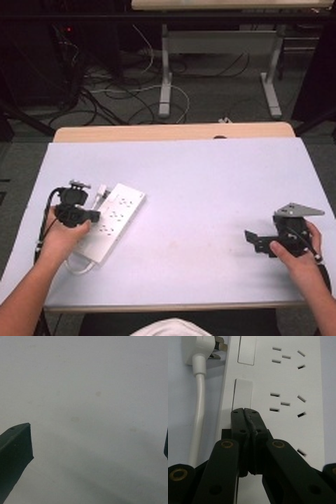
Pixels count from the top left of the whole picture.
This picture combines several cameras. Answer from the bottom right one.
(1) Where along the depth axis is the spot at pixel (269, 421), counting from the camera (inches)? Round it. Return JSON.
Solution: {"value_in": 5}
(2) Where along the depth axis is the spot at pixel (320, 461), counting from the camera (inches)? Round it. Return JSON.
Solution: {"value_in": 5}
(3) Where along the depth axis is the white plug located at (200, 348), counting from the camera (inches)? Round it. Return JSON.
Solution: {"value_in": 5}
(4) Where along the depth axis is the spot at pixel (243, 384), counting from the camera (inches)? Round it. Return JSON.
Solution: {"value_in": 5}
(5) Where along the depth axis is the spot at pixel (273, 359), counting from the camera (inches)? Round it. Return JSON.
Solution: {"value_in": 5}
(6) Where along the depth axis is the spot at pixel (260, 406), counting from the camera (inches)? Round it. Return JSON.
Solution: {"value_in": 5}
